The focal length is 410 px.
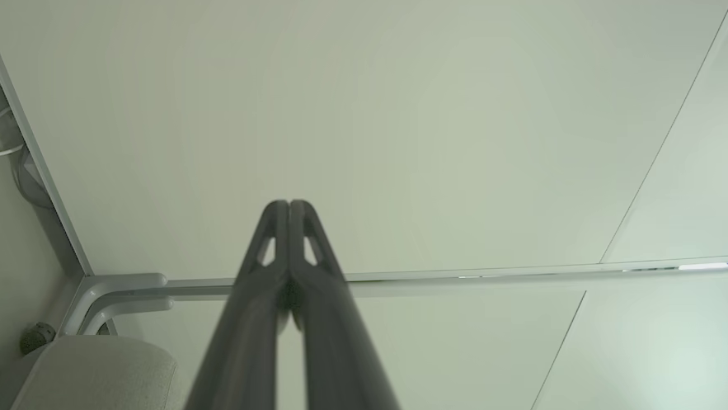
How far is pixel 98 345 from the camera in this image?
0.62 m

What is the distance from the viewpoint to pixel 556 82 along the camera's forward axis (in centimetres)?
71.6

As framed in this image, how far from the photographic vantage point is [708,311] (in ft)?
3.63

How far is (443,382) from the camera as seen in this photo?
3.899ft

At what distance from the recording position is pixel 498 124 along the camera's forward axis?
75.0 centimetres

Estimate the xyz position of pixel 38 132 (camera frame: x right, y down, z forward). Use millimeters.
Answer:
(-570, -126, 618)

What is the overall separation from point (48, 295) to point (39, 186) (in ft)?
0.80

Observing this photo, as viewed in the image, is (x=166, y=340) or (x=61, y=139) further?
(x=166, y=340)

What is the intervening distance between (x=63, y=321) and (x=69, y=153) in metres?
0.42

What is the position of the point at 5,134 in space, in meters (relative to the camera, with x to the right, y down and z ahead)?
(-0.660, -0.128, 0.638)

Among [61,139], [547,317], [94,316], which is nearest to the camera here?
[61,139]

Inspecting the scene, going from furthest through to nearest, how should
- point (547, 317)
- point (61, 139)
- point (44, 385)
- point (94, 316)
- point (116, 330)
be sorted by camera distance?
point (547, 317)
point (116, 330)
point (94, 316)
point (61, 139)
point (44, 385)

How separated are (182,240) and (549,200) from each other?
754 millimetres

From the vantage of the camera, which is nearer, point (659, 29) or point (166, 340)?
point (659, 29)

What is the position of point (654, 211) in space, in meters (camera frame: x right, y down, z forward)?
(0.597, 0.012, 0.925)

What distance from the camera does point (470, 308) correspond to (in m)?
1.01

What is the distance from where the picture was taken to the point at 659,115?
0.78m

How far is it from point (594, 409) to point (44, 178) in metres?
1.61

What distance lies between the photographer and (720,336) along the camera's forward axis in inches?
46.84

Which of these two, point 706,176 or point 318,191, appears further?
point 706,176

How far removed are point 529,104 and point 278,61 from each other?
43.6 centimetres

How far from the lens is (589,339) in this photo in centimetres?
112.4

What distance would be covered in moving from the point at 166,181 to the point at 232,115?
0.19 metres
